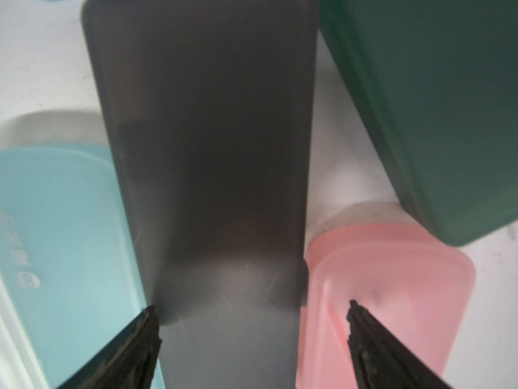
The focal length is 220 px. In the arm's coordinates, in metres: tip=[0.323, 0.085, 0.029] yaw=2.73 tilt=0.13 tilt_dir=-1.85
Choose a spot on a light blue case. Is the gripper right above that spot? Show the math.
Light blue case: at (44, 196)
Where the gripper would land: (250, 276)
Offset right in the picture: about -0.101 m
Offset up in the picture: about 0.042 m
Picture right, in the arm's axes = (cos(yaw), sin(yaw)) = (cos(2.73), sin(2.73)) = (-0.916, 0.400)
Picture up, in the arm's axes = (-sin(yaw), cos(yaw)) = (-0.400, -0.916)
Move = offset right * picture right + offset up * picture up = -0.101 * (-0.916, 0.400) + 0.042 * (-0.400, -0.916) = (0.076, -0.079) m
Goal = tip + move = (0.323, 0.085) + (0.076, -0.079) = (0.399, 0.006) m
Distance to move = sqrt(0.076^2 + (-0.079)^2) = 0.110 m
Lined up (within 0.02 m)? 0.110 >= 0.02, so no
